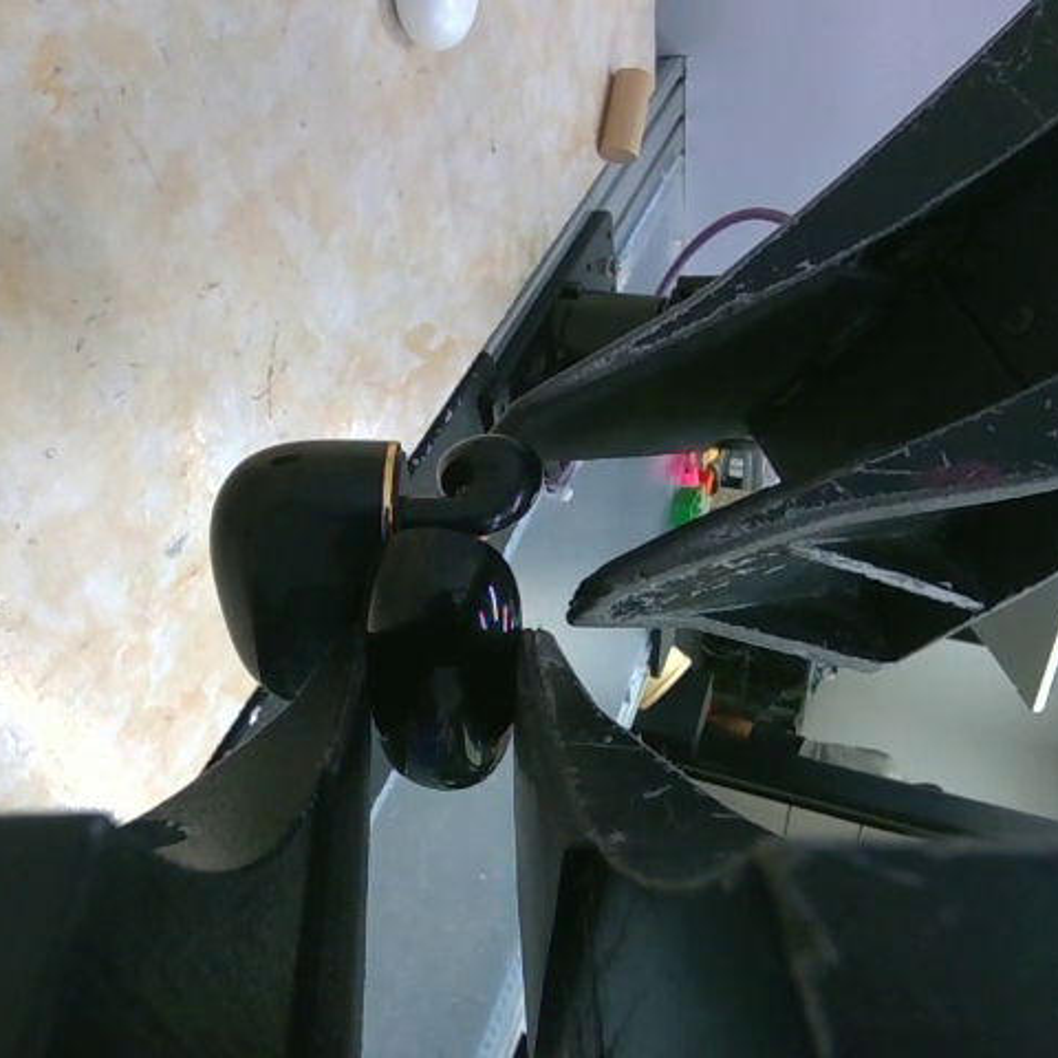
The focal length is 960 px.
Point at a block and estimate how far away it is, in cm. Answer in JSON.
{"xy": [627, 111], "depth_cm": 58.3}
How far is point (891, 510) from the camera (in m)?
0.143
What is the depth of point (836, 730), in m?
5.217
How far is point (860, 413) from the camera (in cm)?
18.8
